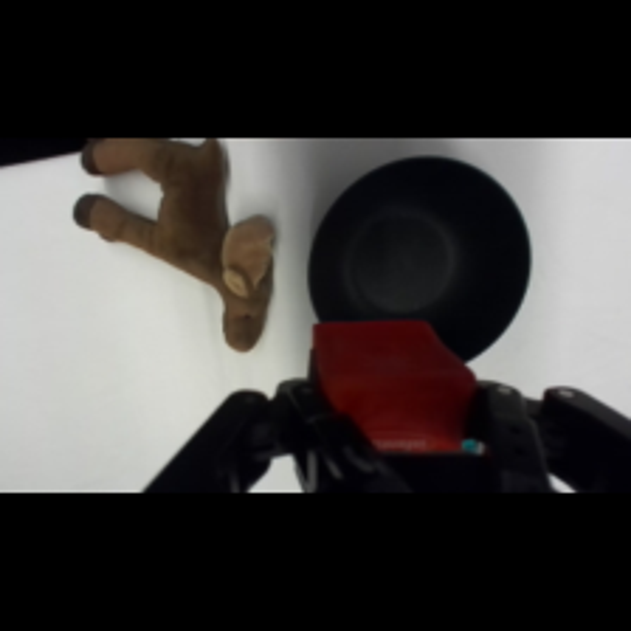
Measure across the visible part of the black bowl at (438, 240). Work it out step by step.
Physical span ≈ 16.9 cm
Opposite edges: (326, 223), (527, 279)
Span in pixels = √((527 - 326)² + (279 - 223)²) = 209 px
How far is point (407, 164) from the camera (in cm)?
25.9
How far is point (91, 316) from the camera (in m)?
0.36
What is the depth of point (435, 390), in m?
0.12
